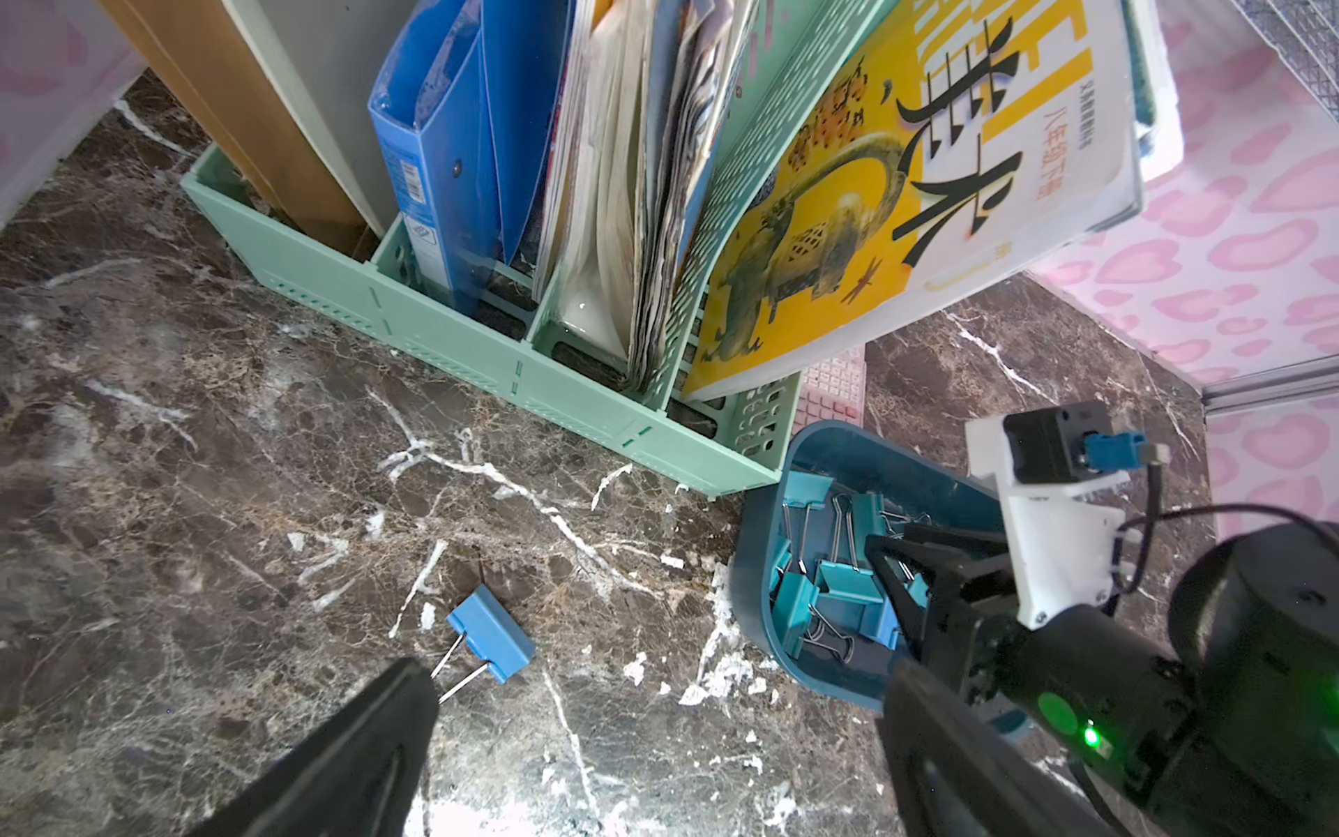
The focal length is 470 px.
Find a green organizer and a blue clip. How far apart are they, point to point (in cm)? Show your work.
Green organizer: pixel (713, 446), depth ≈ 27.0 cm
Blue clip: pixel (499, 643), depth ≈ 27.3 cm
Difference in the image plane ≈ 16.4 cm
Depth difference = 27.3 − 27.0 = 0.3 cm
Straight-line distance = √(difference in the image plane² + depth difference²) = √(16.4² + 0.3²) = 16.4 cm
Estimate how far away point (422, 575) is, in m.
0.284
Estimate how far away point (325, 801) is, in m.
0.064
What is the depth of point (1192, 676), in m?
0.181
